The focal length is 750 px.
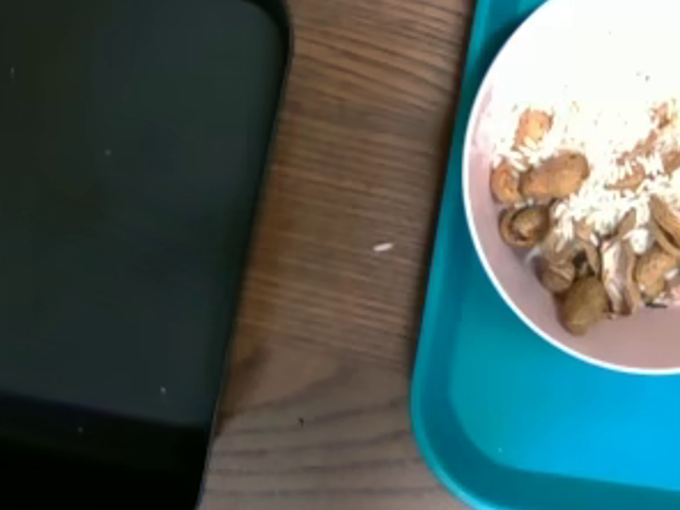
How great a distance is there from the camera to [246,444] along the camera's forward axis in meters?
0.281

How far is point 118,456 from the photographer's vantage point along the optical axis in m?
0.285

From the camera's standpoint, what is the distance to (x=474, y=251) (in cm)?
25.7

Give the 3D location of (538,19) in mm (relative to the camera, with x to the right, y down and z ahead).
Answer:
(55, -65, 203)

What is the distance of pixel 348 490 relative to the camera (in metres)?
0.280

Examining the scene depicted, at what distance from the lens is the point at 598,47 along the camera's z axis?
22.6cm

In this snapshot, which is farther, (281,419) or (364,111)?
(281,419)

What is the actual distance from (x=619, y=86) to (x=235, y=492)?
0.647ft

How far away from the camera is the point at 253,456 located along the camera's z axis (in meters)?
0.281

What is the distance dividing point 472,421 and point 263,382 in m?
0.076

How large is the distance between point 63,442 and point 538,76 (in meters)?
0.208

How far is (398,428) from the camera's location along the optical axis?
10.77 inches

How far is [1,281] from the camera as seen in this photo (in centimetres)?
27.9

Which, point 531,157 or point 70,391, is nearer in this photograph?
point 531,157

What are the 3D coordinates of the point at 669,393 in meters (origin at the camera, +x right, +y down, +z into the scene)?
(0.121, 0.051, 0.258)

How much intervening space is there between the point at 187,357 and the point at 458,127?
0.405ft

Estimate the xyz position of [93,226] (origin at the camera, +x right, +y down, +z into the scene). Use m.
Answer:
(-0.080, -0.009, 0.272)

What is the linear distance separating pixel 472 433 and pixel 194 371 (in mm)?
101

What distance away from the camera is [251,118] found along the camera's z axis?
0.852ft

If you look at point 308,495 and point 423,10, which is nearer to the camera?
point 423,10

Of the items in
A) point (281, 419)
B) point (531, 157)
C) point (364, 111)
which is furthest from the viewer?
point (281, 419)

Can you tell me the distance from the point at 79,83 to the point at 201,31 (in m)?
0.043

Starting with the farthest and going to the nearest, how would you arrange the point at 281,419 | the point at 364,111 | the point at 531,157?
the point at 281,419
the point at 364,111
the point at 531,157
